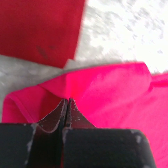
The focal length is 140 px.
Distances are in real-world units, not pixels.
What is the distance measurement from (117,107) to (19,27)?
7.95 inches

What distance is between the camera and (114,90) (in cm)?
22.2

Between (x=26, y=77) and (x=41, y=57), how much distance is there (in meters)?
0.032

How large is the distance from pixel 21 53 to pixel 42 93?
0.166ft

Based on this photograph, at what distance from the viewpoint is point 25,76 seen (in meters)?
0.161

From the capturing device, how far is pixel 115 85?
0.720ft

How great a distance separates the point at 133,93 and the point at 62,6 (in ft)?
0.579

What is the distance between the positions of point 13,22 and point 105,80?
13.8 centimetres

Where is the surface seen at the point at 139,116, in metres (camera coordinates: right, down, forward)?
(0.119, 0.069, 0.304)

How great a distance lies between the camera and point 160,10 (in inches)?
10.11

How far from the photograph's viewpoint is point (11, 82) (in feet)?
0.504

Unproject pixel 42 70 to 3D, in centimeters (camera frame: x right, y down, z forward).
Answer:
(-5.2, -1.7, 17.0)

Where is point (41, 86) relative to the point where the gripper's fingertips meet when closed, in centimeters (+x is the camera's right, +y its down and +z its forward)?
(-3.6, -1.6, 1.7)

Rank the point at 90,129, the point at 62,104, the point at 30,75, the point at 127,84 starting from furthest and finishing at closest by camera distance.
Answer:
the point at 127,84 > the point at 30,75 > the point at 62,104 > the point at 90,129

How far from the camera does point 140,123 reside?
0.316m

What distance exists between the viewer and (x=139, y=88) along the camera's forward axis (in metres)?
0.249

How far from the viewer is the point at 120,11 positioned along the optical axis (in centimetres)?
21.1

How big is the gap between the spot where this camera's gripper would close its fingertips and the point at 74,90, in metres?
0.026

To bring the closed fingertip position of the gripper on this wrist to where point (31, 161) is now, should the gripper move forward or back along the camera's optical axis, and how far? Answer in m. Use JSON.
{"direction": "back", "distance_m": 0.114}

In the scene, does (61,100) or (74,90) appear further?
(74,90)

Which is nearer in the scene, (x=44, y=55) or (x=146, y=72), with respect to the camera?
(x=44, y=55)

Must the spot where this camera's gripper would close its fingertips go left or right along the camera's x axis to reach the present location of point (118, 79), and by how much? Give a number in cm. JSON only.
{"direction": "right", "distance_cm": 6.9}

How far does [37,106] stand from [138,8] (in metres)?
0.218

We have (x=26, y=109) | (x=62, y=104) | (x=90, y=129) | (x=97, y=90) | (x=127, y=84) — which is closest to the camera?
(x=90, y=129)

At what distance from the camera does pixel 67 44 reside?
0.532 feet

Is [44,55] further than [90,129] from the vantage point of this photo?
Yes

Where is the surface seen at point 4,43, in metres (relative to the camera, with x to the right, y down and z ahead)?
(-0.076, -0.038, 0.126)
